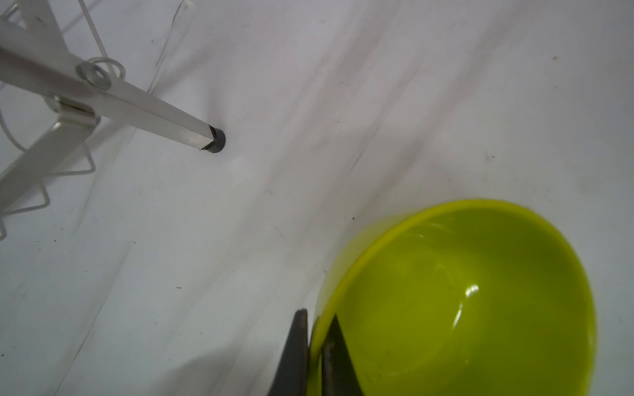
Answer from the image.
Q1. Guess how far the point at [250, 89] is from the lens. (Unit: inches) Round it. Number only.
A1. 6

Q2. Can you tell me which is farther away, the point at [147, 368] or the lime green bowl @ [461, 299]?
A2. point at [147, 368]

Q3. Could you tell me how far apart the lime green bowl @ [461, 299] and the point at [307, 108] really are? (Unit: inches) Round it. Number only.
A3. 5

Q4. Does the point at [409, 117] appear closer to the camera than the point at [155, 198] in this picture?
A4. Yes.

